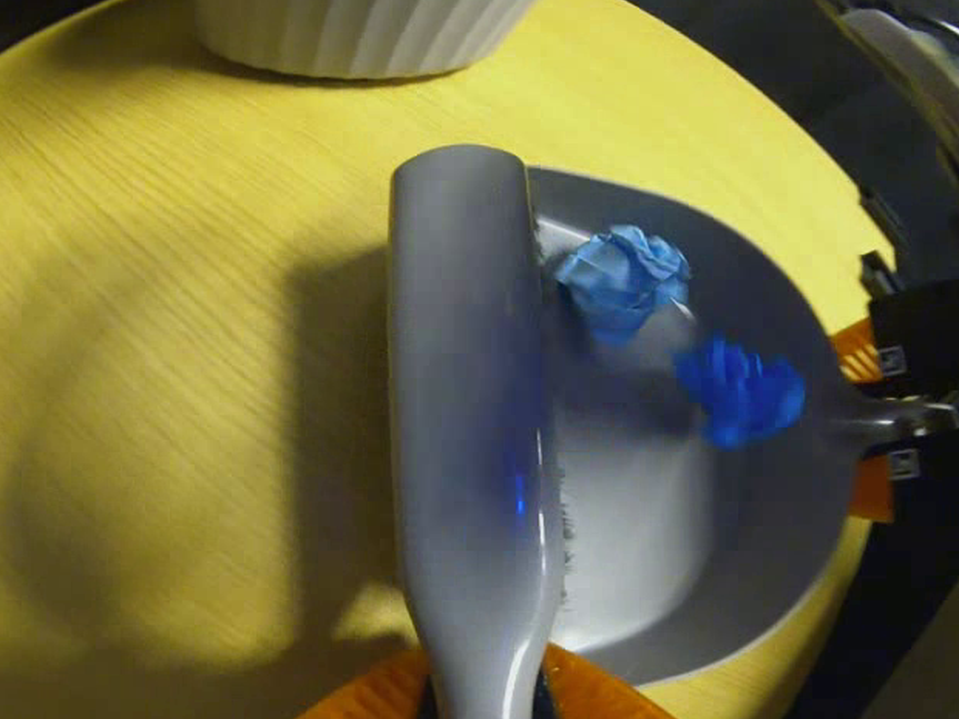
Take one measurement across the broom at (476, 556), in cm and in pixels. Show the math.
Actual size ≈ 3.0 cm
Opposite edges: (400, 559), (557, 553)
Size in pixels = √((557 - 400)² + (559 - 553)²) = 157 px
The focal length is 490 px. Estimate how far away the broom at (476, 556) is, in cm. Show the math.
Distance = focal length × actual size / size in pixels = 490 × 3.0 / 157 = 9.4 cm
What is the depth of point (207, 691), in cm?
13.1
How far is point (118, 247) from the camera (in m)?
0.14
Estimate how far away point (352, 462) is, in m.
0.16
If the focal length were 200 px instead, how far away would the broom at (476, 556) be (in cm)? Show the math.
Distance = focal length × actual size / size in pixels = 200 × 3.0 / 157 = 3.8 cm
